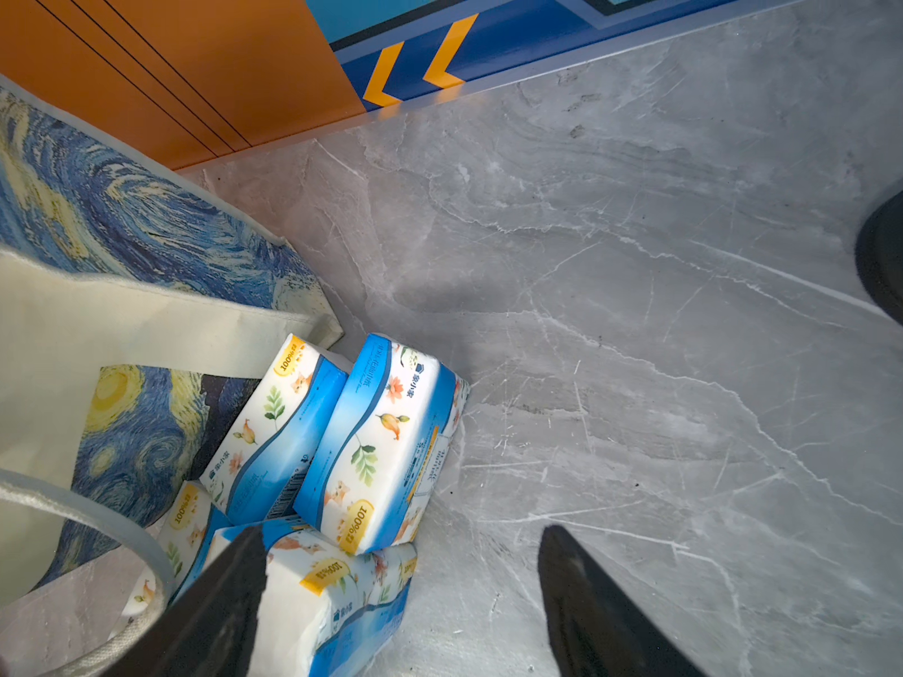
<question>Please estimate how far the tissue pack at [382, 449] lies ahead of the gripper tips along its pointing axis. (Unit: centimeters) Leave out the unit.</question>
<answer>13.3</answer>
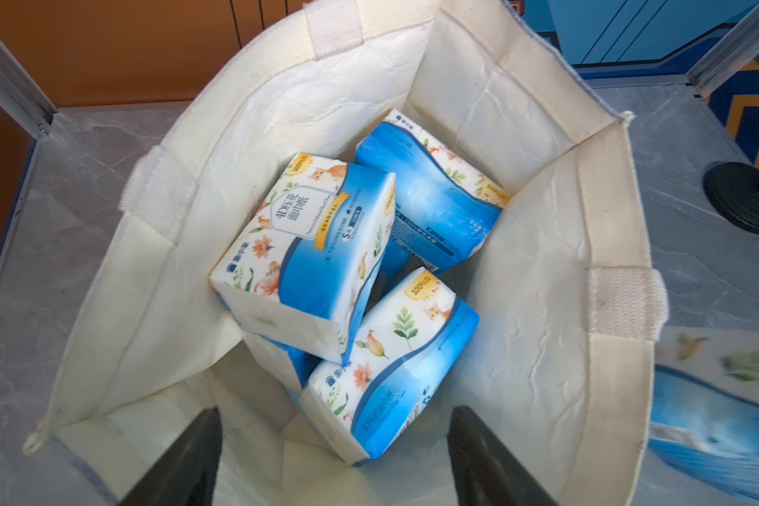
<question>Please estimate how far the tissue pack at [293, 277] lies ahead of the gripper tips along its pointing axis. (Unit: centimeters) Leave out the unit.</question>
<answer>11.8</answer>
